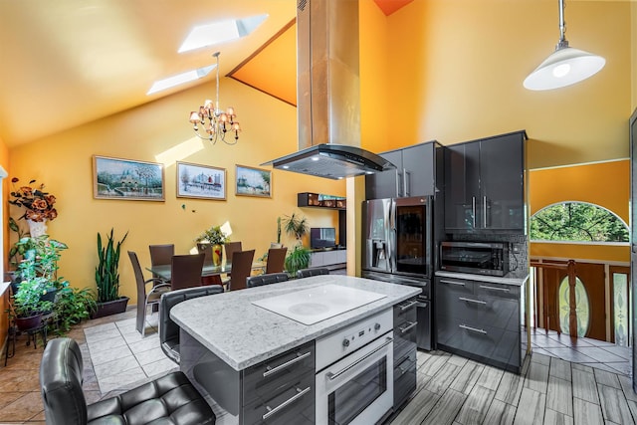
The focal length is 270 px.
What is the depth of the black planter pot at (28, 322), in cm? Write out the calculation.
Edges: (15, 324), (42, 319)
Actual span ≈ 27.6 cm
Span in pixels = √((42 - 15)² + (324 - 319)²) = 27 px
Distance from the camera = focal length × actual span / span in pixels = 270 × 27.6 / 27 = 276.0 cm
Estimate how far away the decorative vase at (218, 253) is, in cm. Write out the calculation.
Edges: (217, 243), (217, 266)
Actual span ≈ 33.4 cm
Span in pixels = 266 - 243 = 23 px
Distance from the camera = focal length × actual span / span in pixels = 270 × 33.4 / 23 = 392.1 cm
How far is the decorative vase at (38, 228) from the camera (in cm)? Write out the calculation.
Edges: (28, 228), (47, 228)
Actual span ≈ 25.0 cm
Span in pixels = 47 - 28 = 19 px
Distance from the camera = focal length × actual span / span in pixels = 270 × 25.0 / 19 = 355.3 cm
